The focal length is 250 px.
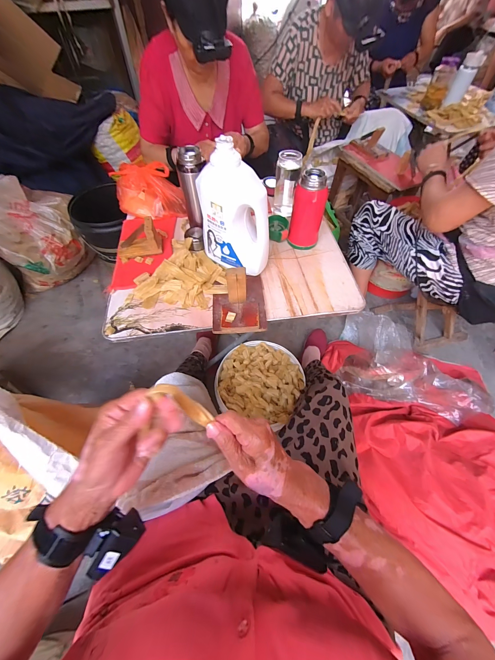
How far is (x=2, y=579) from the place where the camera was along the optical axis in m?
0.247

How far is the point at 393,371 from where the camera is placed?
0.856 m

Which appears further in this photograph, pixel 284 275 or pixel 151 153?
pixel 151 153

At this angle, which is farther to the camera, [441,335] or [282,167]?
[441,335]

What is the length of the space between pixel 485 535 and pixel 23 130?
2.238m

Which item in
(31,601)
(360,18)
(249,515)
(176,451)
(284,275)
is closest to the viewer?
(31,601)

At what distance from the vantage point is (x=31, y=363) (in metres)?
1.081

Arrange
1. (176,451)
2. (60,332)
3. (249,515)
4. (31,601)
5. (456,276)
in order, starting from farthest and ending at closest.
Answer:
1. (60,332)
2. (456,276)
3. (176,451)
4. (249,515)
5. (31,601)

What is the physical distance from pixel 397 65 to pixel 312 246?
72.72 inches

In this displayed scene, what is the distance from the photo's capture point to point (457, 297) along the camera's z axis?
0.800m

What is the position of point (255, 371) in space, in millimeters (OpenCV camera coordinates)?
(23, 120, 746)

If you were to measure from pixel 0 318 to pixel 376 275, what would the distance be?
5.562ft

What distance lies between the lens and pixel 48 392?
41.29 inches

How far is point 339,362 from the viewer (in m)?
1.003

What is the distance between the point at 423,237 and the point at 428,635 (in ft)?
3.058

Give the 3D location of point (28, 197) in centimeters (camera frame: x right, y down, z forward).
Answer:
(-95.6, -58.0, 109.9)

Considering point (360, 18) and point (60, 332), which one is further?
point (60, 332)

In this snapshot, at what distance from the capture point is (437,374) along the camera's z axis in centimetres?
90.1

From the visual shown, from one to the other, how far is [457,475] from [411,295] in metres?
0.847

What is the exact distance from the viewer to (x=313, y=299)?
609 mm

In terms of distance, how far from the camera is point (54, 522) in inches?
9.82

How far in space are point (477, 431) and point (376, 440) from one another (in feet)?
0.939

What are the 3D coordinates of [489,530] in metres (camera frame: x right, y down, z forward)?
(0.552, 0.456, 0.591)
